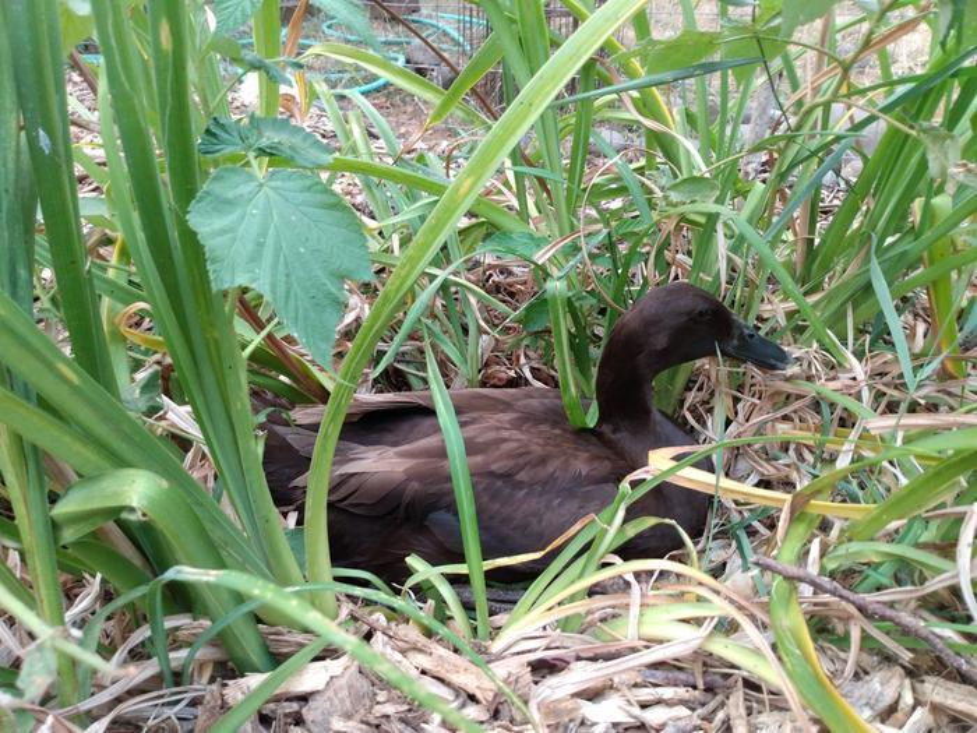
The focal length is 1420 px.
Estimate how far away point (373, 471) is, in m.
1.139
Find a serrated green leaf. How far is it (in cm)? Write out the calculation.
Pixel: (284, 246)
Opposite edges: (212, 175), (342, 306)
Size in pixels = √((342 - 212)² + (306 - 175)²) = 185 px
True size ≈ 10.2 cm
Depth = focal length × true size / size in pixels = 1420 × 10.2 / 185 = 78.3 cm
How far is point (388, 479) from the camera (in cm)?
113.4
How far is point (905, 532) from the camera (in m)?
0.924
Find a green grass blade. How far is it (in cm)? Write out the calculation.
Pixel: (461, 490)
Opposite edges: (427, 342), (486, 638)
Size in pixels = √((486 - 427)² + (638 - 342)²) = 302 px
True size ≈ 20.0 cm
Depth = focal length × true size / size in pixels = 1420 × 20.0 / 302 = 94.0 cm
